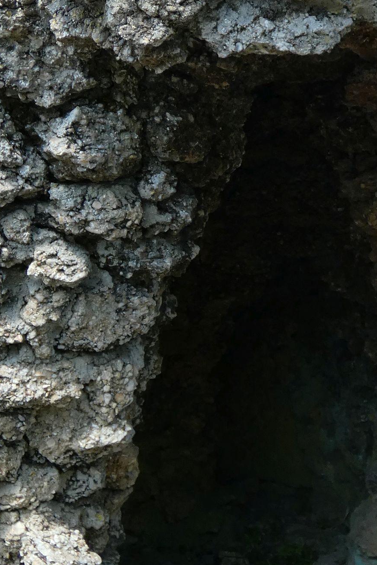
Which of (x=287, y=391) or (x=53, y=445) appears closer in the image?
(x=53, y=445)

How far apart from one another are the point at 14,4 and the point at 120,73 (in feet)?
1.58

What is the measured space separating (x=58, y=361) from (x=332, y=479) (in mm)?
3211

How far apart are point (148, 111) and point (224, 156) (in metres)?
0.46

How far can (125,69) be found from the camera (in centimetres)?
349

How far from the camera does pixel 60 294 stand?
3.63 metres

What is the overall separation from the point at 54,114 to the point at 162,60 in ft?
1.76

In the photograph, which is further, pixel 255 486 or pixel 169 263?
pixel 255 486

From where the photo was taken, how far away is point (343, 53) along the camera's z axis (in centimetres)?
409

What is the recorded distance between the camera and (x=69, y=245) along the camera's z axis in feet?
11.9

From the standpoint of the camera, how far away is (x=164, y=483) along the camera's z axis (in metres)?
6.51

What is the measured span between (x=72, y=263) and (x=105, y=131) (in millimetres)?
565

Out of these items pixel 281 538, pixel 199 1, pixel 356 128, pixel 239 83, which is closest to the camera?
pixel 199 1

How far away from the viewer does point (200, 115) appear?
3708mm

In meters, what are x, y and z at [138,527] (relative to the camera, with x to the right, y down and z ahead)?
(-0.36, 1.82, 6.40)

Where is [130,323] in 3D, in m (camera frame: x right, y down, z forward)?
(-0.25, 0.18, 3.79)

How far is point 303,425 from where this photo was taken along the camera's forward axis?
6.48 m

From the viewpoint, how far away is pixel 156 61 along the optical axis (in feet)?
10.7

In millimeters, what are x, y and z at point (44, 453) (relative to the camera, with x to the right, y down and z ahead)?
(-615, 742, 3772)

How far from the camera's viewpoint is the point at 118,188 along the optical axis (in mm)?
3632

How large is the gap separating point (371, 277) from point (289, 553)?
218cm

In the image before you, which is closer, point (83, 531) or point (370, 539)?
point (83, 531)

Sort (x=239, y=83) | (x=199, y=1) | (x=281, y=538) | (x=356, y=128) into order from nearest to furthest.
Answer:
(x=199, y=1), (x=239, y=83), (x=356, y=128), (x=281, y=538)
